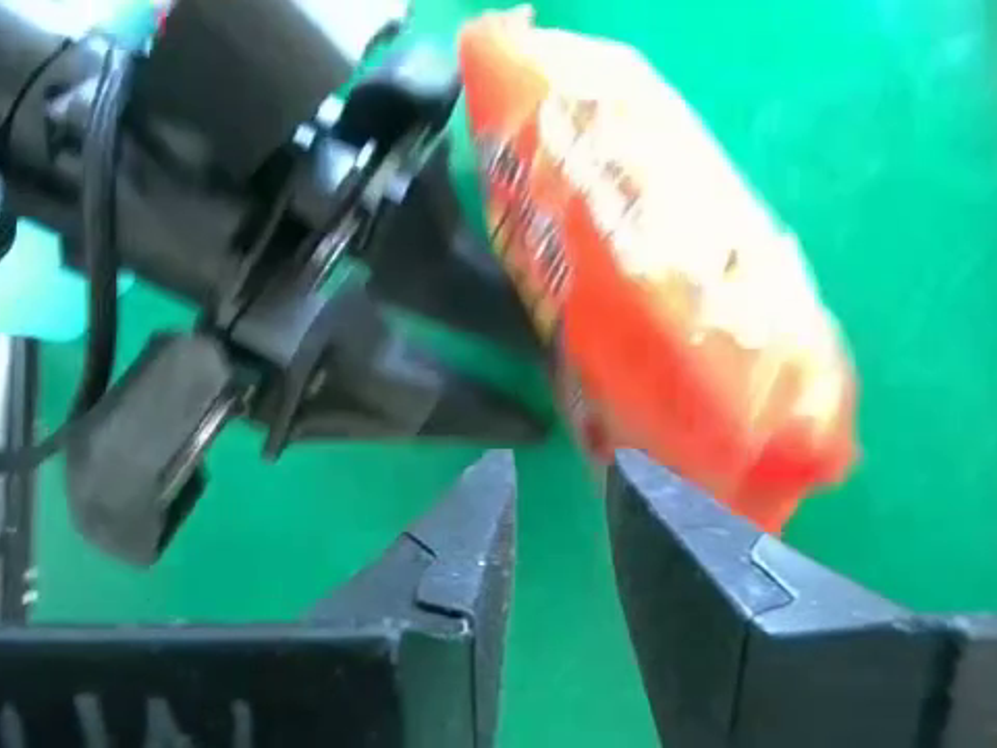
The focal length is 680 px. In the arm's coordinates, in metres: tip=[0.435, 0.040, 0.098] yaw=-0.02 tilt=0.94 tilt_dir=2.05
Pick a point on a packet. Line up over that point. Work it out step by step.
Packet: pixel (651, 258)
Where the gripper would land: (744, 568)
Error right in the image ≈ 0.013 m (measured in the arm's xy plane; from this camera angle, the point appears left of the landing spot)
Error up in the image ≈ 0.045 m
Image right, in the arm's axes = (cos(yaw), sin(yaw)) = (cos(-0.02), sin(-0.02)) = (1.000, -0.020)
Image up, in the arm's axes = (-sin(yaw), cos(yaw)) = (0.020, 1.000)
Move = error right * image right + error up * image up = 0.013 * (1.000, -0.020) + 0.045 * (0.020, 1.000) = (0.014, 0.045) m
Target = tip + move = (0.435, 0.040) + (0.014, 0.045) = (0.449, 0.085) m
Distance to move = sqrt(0.014^2 + 0.045^2) = 0.047 m
Lined up to begin with (within 0.02 m)? 0.047 >= 0.02, so no
